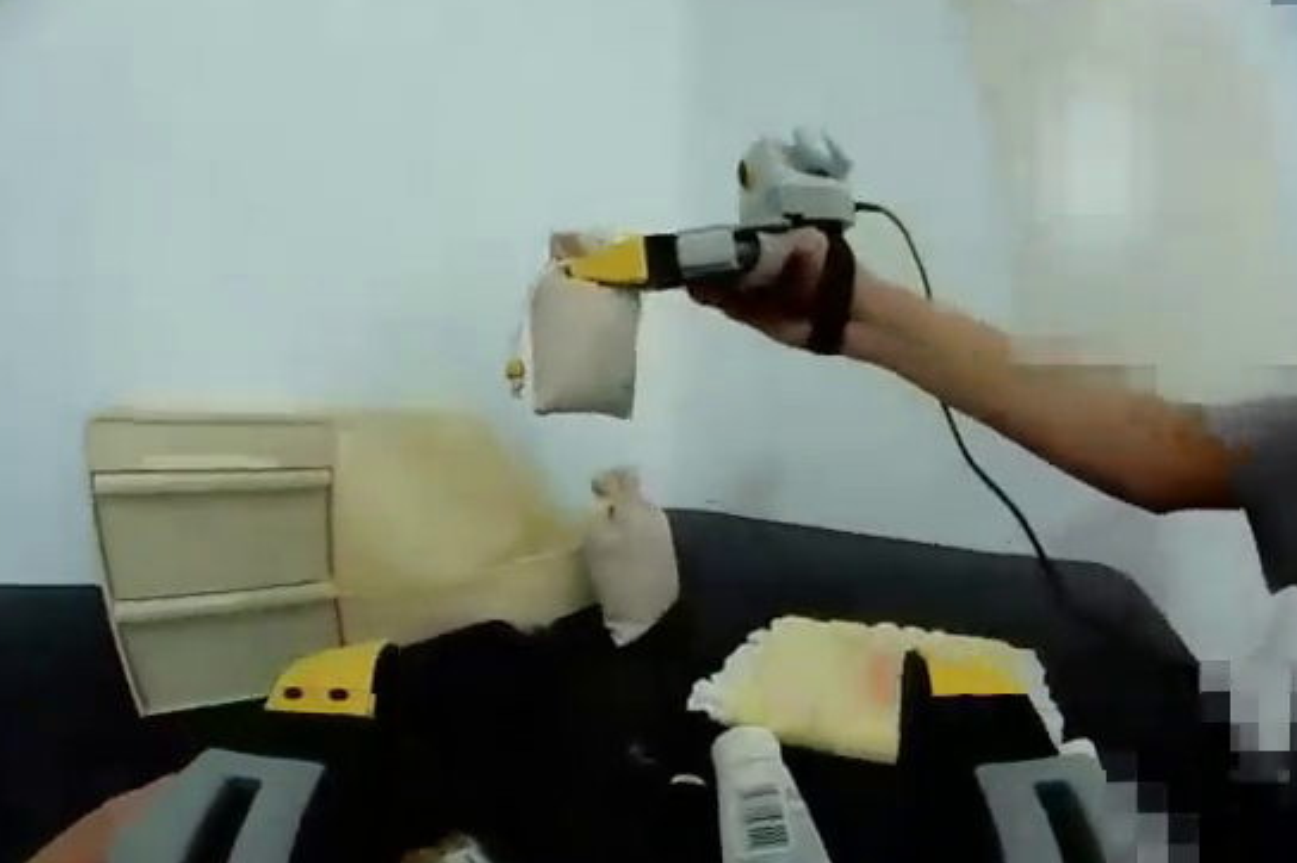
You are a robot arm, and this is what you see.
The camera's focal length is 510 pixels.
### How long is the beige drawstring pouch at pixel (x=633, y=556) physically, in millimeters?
116 millimeters end to end.

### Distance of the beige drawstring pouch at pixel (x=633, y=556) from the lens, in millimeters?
Depth: 328 millimeters.

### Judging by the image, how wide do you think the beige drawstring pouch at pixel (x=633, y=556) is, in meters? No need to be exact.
Somewhere near 0.06 meters.

